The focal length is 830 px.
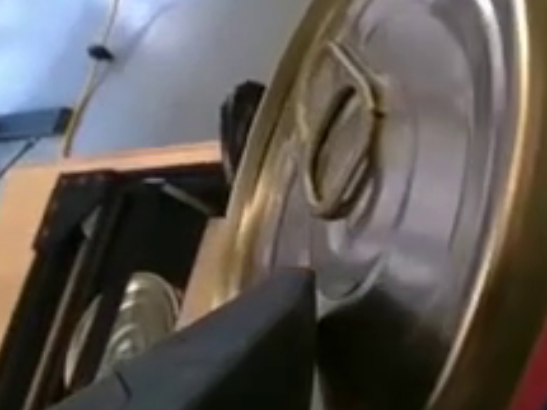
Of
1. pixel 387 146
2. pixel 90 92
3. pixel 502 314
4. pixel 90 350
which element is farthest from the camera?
pixel 90 92

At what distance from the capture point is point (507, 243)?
76 millimetres

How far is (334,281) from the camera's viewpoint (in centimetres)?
10.8

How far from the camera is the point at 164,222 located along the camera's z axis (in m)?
0.593

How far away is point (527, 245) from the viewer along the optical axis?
0.076 metres

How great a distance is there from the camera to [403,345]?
0.291 feet

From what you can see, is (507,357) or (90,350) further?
(90,350)

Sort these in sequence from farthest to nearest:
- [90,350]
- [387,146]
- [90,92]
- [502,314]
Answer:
[90,92], [90,350], [387,146], [502,314]

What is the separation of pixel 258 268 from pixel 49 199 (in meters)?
0.575

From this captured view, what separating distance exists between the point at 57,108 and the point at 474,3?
2616 mm

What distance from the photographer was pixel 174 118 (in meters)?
2.184

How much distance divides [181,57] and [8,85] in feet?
2.765

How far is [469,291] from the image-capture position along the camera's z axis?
78mm

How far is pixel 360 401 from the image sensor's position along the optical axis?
9.4 centimetres

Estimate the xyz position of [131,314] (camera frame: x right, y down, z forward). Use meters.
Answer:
(-0.082, 0.066, 0.536)

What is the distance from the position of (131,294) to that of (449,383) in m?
0.481

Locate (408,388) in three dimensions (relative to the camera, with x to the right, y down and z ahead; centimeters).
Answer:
(1.4, 1.9, 8.5)

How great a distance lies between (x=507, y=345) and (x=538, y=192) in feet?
0.050

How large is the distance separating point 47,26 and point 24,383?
247.1cm

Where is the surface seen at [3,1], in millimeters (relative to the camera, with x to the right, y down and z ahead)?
(-939, -736, 3206)

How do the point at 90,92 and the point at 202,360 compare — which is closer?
the point at 202,360

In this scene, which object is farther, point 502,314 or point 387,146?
point 387,146

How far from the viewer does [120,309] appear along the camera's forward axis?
21.82 inches
